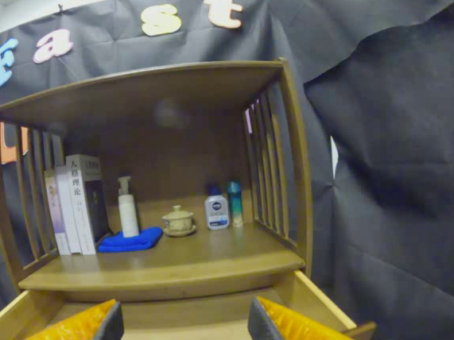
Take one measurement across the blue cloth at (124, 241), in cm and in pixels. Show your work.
True span ~ 15.8 cm
Opposite edges: (98, 246), (161, 236)
Span in the image = sqrt((161 - 98)**2 + (246 - 236)**2) = 64 px
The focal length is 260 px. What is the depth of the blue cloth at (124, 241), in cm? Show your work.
Depth = focal length * true span / span in the image = 260 * 15.8 / 64 = 64.2 cm
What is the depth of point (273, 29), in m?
0.936
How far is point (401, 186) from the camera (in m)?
0.561
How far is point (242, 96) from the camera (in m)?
0.527
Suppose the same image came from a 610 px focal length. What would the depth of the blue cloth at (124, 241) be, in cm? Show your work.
Depth = focal length * true span / span in the image = 610 * 15.8 / 64 = 150.6 cm
